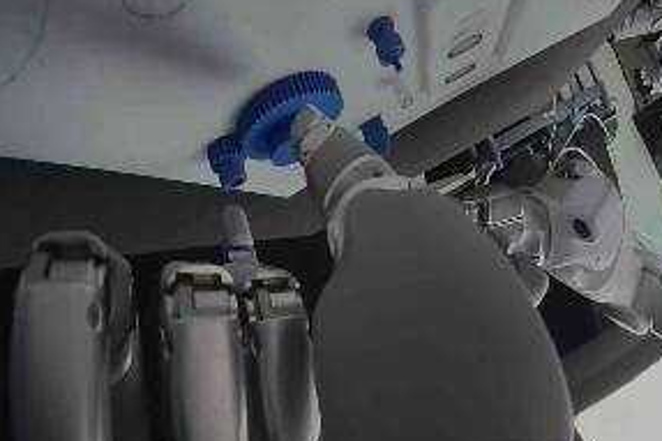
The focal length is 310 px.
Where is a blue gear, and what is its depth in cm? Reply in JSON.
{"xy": [268, 116], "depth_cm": 14.6}
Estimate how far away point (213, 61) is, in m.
0.11
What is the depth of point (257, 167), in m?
0.22
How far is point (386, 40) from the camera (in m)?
0.13
